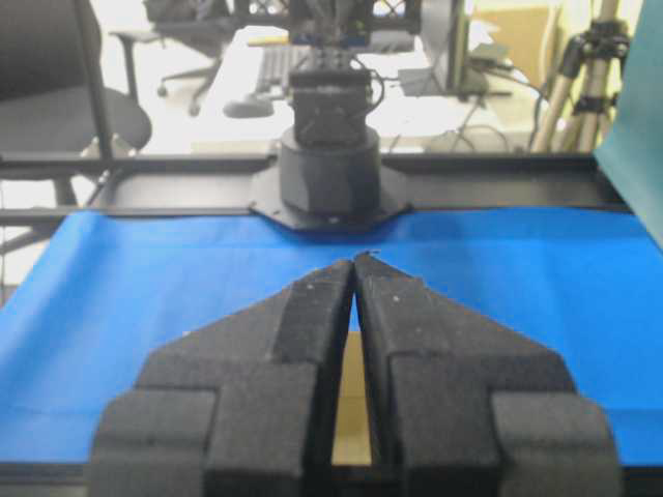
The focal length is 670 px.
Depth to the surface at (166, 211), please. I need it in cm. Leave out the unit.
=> 76
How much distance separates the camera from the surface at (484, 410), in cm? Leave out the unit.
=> 8
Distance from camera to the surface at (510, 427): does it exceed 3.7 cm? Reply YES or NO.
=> YES
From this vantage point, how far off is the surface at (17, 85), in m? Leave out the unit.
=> 1.71
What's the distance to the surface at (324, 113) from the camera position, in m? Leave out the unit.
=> 0.67
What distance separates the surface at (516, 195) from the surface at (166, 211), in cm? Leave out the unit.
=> 40
